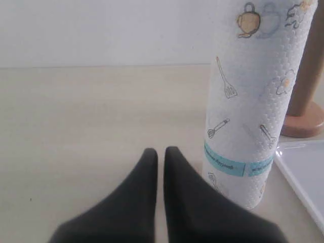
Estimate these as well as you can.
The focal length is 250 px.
Q1. What's the straight-line gap from fingertip to the roll at (x=253, y=101)? Reply in plain English.
A1. Close to 13.5 cm.

Q2. Figure out whether the tray at (x=309, y=177) lies left or right of the hand. Reply in plain English.
A2. Easy: right.

Q3. How far does the TCP still need to travel forward to reach the level of the tray at (x=309, y=177)? Reply in plain English.
A3. The tray at (x=309, y=177): 19.0 cm.

